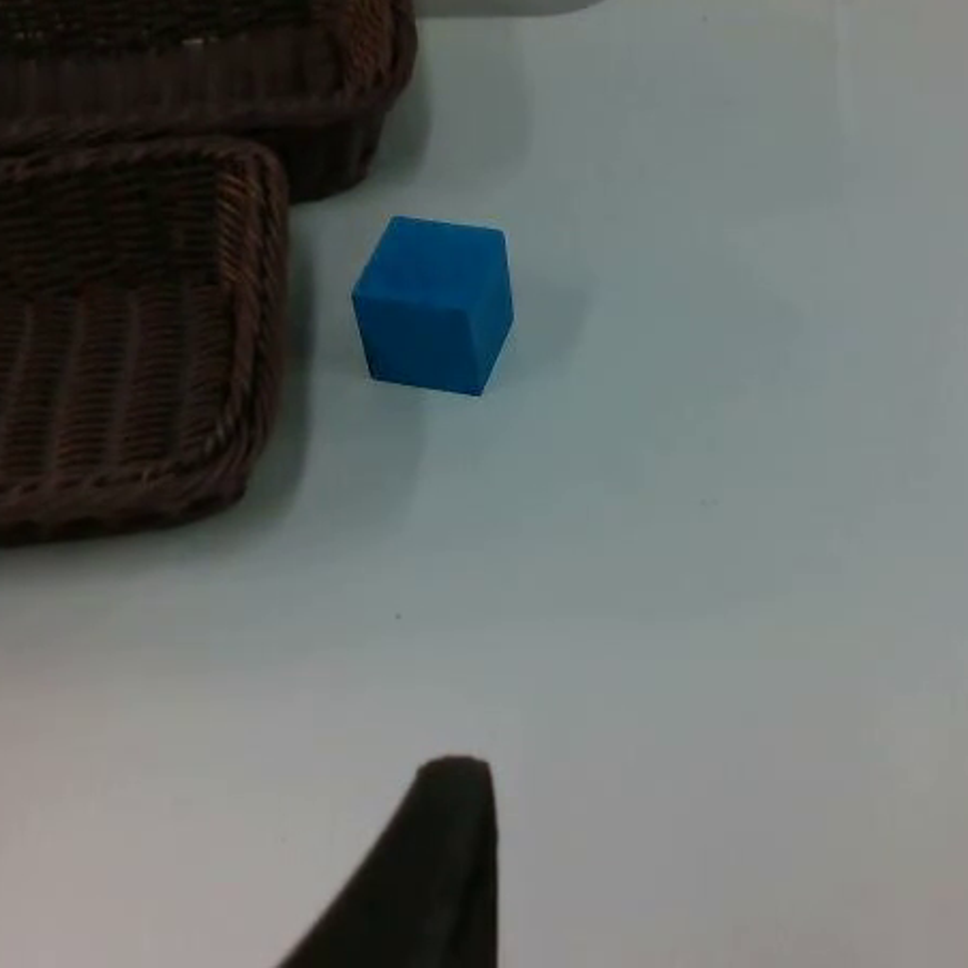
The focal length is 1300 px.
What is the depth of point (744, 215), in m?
0.600
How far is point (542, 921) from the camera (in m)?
0.395
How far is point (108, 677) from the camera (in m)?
0.462
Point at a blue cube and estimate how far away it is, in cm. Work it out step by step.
Position in the image: (431, 305)
Opposite edges: (421, 386), (444, 223)
Apparent span = sqrt((444 - 421)**2 + (386 - 223)**2) = 165 px
True span ~ 6.7 cm
Distance = focal length * true span / apparent span = 1300 * 6.7 / 165 = 52.8 cm
